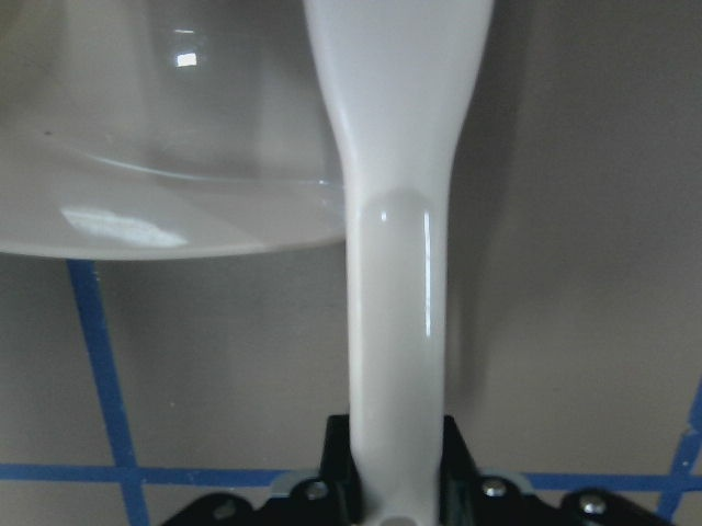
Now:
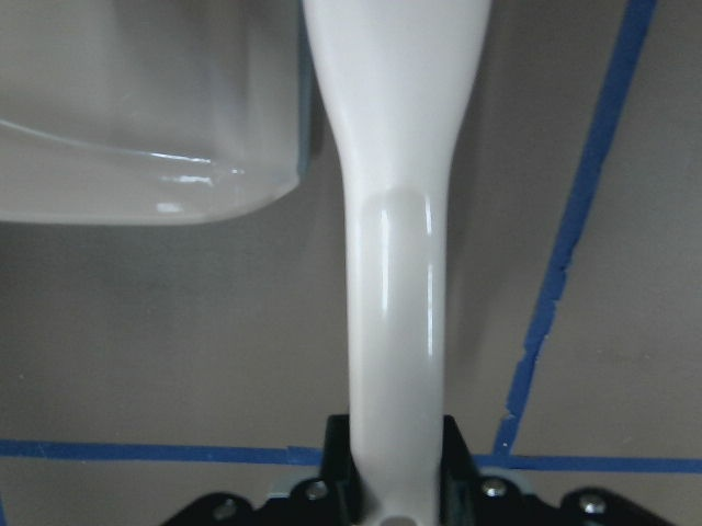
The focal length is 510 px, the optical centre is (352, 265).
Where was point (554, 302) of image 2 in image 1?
out of view
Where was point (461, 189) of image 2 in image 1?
[641, 177]
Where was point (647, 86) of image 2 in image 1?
out of view
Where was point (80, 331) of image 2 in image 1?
[229, 356]
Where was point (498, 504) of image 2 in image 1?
on the gripper
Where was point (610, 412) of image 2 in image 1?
out of view
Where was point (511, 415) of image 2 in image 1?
[694, 430]
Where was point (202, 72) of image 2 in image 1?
hidden
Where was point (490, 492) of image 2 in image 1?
on the gripper
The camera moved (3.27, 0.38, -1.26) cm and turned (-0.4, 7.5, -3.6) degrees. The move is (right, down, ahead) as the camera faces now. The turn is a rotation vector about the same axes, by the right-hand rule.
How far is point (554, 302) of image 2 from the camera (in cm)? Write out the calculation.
Same point in image 1: out of view, so can't triangulate
Depth by eye ≈ 21.1 cm
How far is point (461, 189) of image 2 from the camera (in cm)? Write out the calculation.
Same point in image 1: (641, 177)
Lens distortion: small
Corrected for the turn = (641, 177) rotated by (0.4, -7.5, 3.6) degrees = (563, 194)
Shift in x = 563 − 461 = 102 px
Pixels from centre = 563 − 352 = 211 px
Depth = (focal length × move right − pixels from centre × move ahead) ÷ shift = (510 × 3.27 − 211 × (-1.26)) ÷ 102 = (1667.7 − (-265.86)) ÷ 102 = 1933.56 ÷ 102 = 19.0 cm
